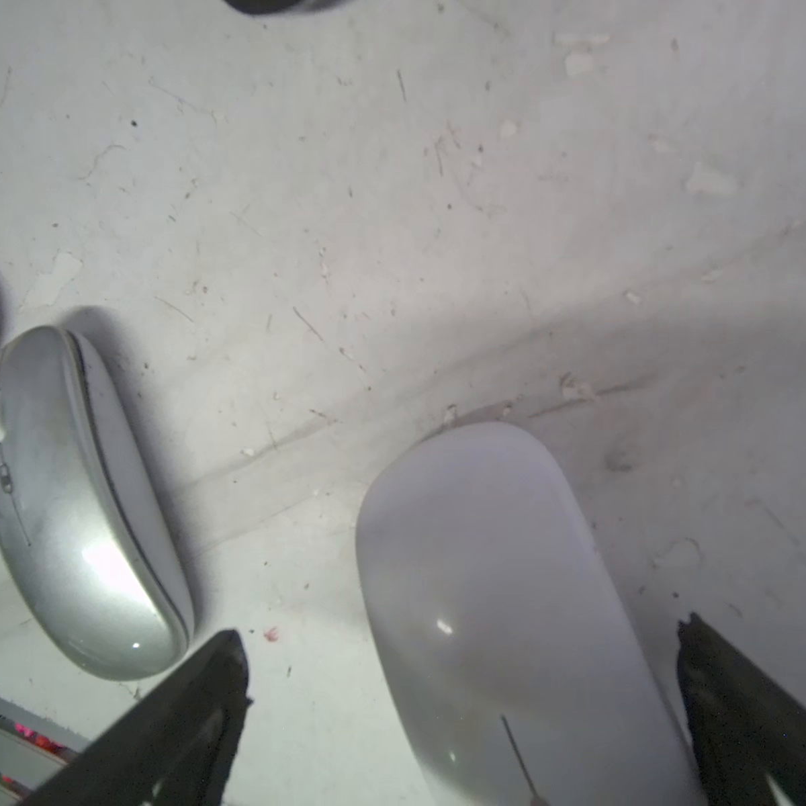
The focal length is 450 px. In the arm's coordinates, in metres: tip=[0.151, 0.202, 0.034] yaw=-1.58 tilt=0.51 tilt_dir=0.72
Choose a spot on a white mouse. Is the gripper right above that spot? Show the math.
White mouse: at (490, 571)
Spot straight below the gripper: (460, 656)
Offset right in the picture ~ 0.007 m
Offset up in the picture ~ 0.018 m
Picture right, in the arm's axes = (cos(yaw), sin(yaw)) = (cos(-1.58), sin(-1.58)) = (-0.009, -1.000)
Picture up, in the arm's axes = (-sin(yaw), cos(yaw)) = (1.000, -0.009)
Move = offset right * picture right + offset up * picture up = 0.007 * (-0.009, -1.000) + 0.018 * (1.000, -0.009) = (0.018, -0.007) m
Goal = tip + move = (0.151, 0.202) + (0.018, -0.007) = (0.169, 0.195) m
Length of the move = sqrt(0.018**2 + (-0.007)**2) = 0.019 m
Lined up (within 0.02 m)? 0.019 < 0.02, so yes
